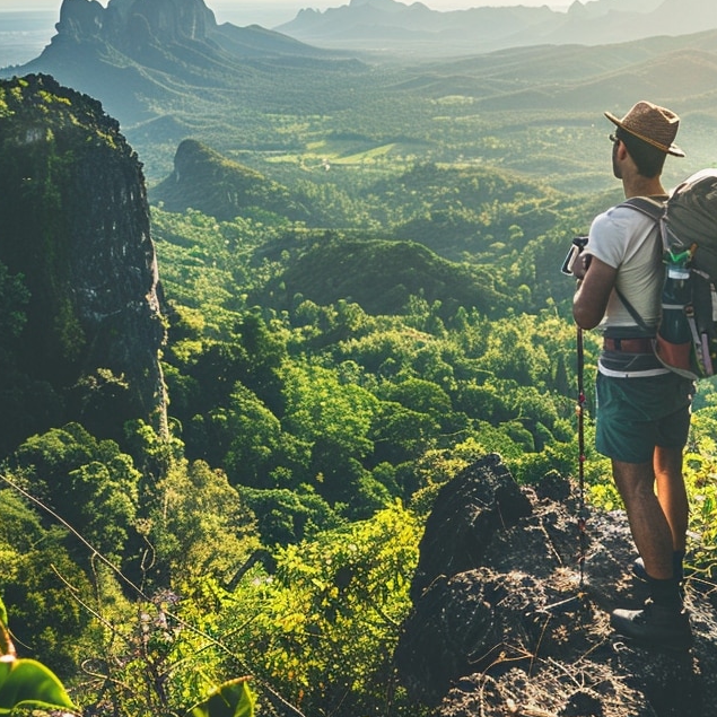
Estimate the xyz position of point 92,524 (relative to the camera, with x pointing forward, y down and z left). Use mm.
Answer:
(33279, 6927, 11166)

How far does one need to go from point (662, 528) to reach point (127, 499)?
3403 centimetres

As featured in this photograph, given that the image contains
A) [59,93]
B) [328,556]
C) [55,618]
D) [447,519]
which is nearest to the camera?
[447,519]

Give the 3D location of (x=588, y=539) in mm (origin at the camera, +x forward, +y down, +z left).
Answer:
(5500, 1254, -1605)

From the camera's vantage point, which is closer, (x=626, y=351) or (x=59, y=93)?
(x=626, y=351)

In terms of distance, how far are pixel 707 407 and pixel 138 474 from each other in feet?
183

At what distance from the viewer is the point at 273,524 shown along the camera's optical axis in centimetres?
4400

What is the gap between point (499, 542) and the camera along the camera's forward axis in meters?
6.01

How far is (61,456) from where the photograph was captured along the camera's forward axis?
36.7 metres

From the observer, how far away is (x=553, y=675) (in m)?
4.14

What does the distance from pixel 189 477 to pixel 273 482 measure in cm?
793

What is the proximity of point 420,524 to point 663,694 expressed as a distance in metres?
6.84

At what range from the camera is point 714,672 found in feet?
13.7

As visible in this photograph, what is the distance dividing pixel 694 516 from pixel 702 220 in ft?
8.60

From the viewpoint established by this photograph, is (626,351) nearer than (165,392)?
Yes

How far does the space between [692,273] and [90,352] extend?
1910 inches

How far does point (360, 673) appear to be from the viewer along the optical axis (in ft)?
17.7

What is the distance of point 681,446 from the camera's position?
425 centimetres

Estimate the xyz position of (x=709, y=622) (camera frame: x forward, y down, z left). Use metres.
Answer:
(4.53, 1.50, -2.01)

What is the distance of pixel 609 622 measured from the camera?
179 inches

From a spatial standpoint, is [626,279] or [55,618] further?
[55,618]

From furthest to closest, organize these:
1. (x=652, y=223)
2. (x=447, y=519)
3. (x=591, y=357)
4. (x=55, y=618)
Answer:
1. (x=591, y=357)
2. (x=55, y=618)
3. (x=447, y=519)
4. (x=652, y=223)

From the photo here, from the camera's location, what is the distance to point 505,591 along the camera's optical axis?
511cm
